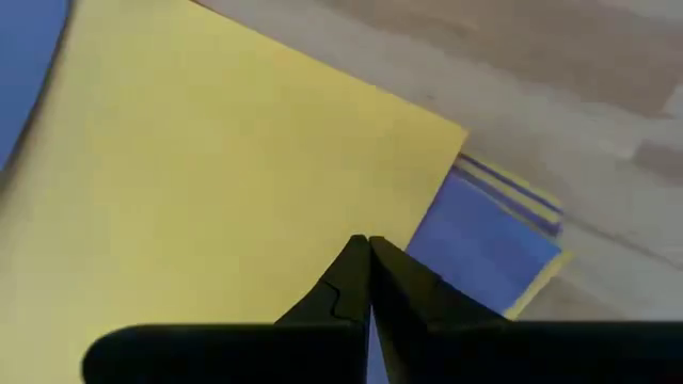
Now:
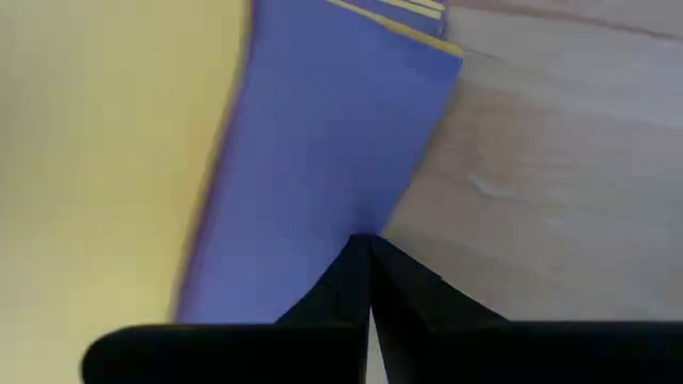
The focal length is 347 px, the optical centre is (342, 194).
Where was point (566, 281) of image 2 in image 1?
out of view
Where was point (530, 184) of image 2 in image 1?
hidden
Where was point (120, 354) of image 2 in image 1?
on the gripper
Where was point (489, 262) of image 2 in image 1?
out of view
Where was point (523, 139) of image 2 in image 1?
hidden
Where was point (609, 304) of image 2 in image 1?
out of view
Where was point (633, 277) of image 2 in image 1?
out of view
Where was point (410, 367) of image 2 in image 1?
on the gripper
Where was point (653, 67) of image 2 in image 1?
out of view
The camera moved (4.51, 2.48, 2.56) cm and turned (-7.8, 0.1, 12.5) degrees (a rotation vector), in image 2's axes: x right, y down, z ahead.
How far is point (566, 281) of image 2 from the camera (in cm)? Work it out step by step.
Match in image 1: out of view, so can't triangulate
Depth by eye: about 9.8 cm
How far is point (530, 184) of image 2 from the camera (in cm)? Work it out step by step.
Match in image 1: hidden, so can't triangulate
Depth by eye: about 9.6 cm
